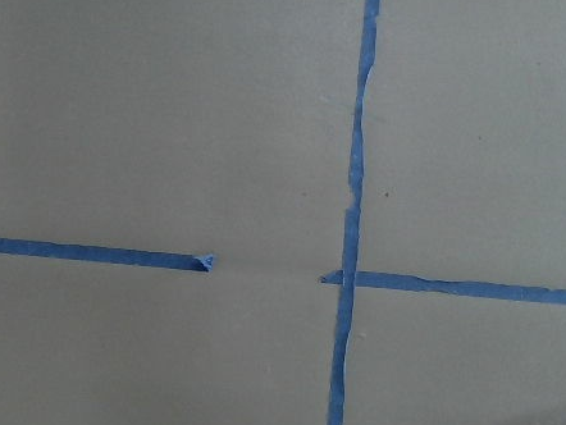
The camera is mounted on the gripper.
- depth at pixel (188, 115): 39.4 cm.
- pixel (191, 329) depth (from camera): 37.8 cm.
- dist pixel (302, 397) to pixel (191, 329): 8.4 cm.
